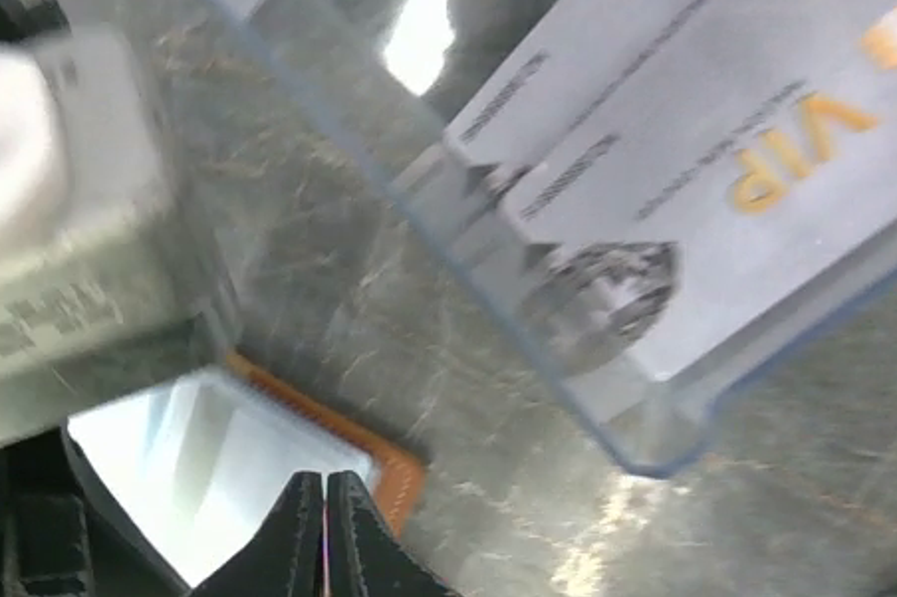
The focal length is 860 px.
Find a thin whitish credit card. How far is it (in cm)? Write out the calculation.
Position in the image: (842, 78)
Edges: (685, 11), (852, 248)
Apparent size = √((852 - 685)² + (248 - 11)²) = 290 px
Physical size ≈ 6.2 cm
Distance from the camera = focal length · physical size / apparent size = 860 · 6.2 / 290 = 18.4 cm
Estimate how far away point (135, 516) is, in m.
0.282
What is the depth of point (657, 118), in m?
0.189
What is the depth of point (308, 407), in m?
0.247
